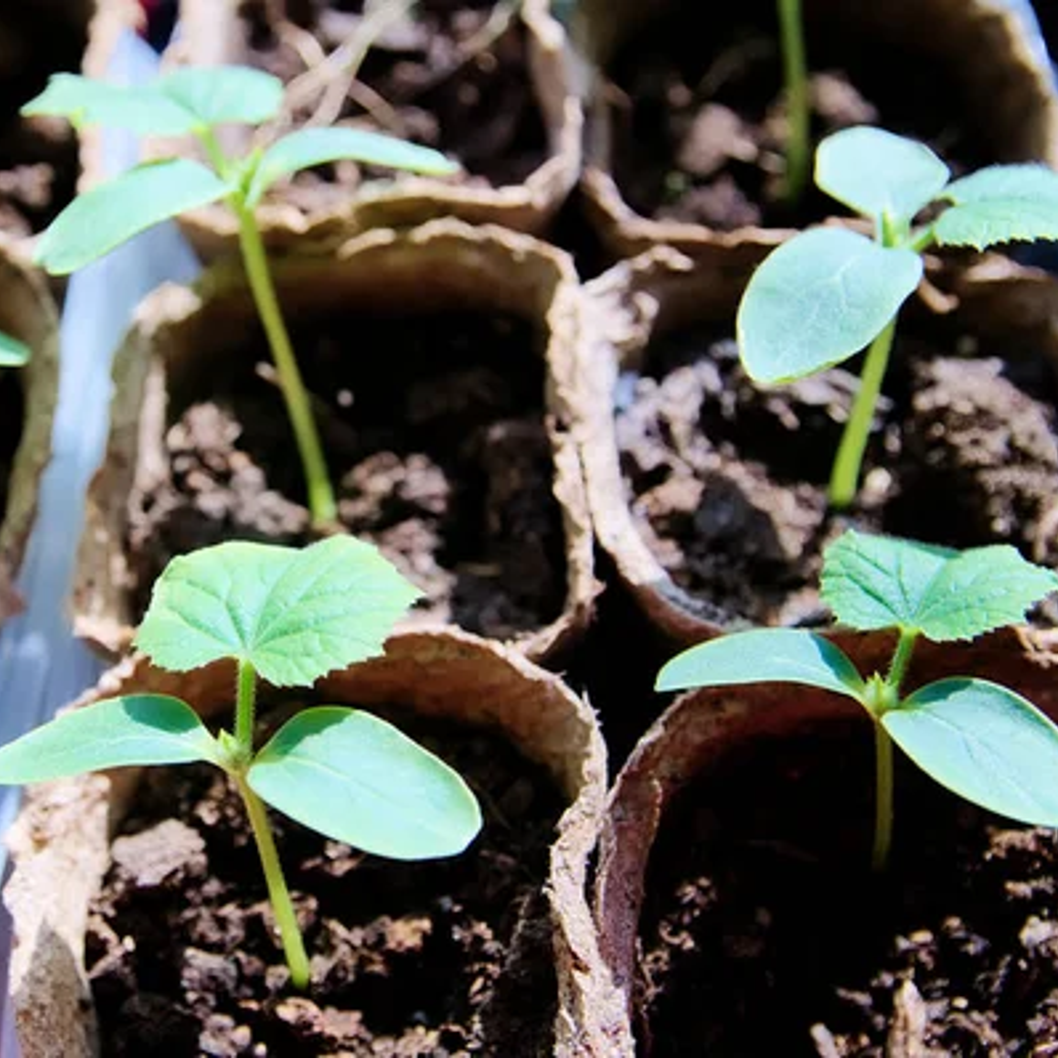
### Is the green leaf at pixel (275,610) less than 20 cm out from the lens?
no

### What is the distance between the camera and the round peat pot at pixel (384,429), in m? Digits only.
0.390

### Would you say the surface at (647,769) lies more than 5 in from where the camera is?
yes

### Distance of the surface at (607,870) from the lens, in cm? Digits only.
30.9

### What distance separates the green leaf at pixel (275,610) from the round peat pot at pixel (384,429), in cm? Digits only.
9.6

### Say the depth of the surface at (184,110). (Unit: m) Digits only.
0.351

